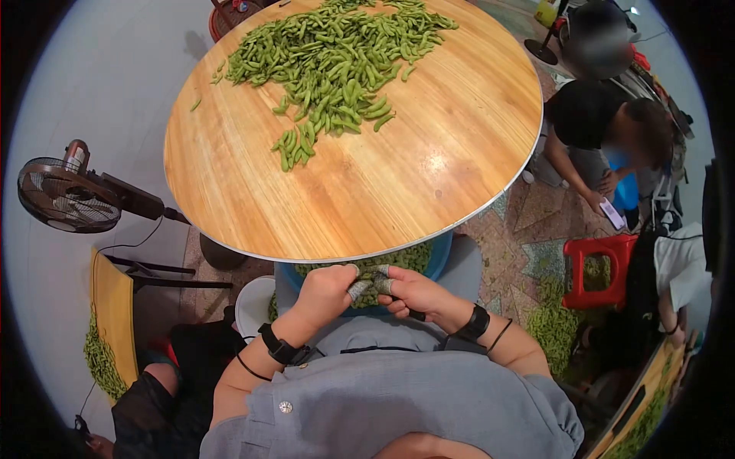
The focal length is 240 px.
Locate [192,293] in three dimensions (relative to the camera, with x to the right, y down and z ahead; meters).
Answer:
(-1.124, 0.486, 1.181)

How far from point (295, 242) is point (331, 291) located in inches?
4.52

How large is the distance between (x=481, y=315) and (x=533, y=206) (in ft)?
3.619

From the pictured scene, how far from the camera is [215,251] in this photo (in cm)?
117.3

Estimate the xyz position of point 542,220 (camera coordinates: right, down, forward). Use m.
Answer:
(1.000, 0.006, 1.038)

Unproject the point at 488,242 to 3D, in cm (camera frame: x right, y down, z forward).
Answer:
(62.3, 11.1, 105.5)

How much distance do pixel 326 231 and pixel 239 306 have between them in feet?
2.179

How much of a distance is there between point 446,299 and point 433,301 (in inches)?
0.82

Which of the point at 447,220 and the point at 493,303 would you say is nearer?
the point at 447,220

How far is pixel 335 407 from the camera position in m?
0.161

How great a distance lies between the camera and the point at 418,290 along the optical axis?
317mm

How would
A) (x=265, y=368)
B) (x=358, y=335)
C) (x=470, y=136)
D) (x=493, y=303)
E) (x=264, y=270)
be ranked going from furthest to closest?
(x=264, y=270), (x=493, y=303), (x=470, y=136), (x=358, y=335), (x=265, y=368)

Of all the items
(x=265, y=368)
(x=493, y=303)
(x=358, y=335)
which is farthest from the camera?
(x=493, y=303)

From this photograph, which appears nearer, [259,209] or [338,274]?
[338,274]

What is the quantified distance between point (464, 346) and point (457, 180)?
0.869 ft

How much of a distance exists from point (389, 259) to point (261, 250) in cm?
27.1

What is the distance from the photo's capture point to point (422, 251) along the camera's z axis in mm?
548

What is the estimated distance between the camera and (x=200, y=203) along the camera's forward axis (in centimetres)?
42.6

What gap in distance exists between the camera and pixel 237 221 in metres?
0.398

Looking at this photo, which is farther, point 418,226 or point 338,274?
point 418,226

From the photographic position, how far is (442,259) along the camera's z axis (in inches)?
19.01

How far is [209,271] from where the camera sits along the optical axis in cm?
120.7

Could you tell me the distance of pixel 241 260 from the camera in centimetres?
114.6
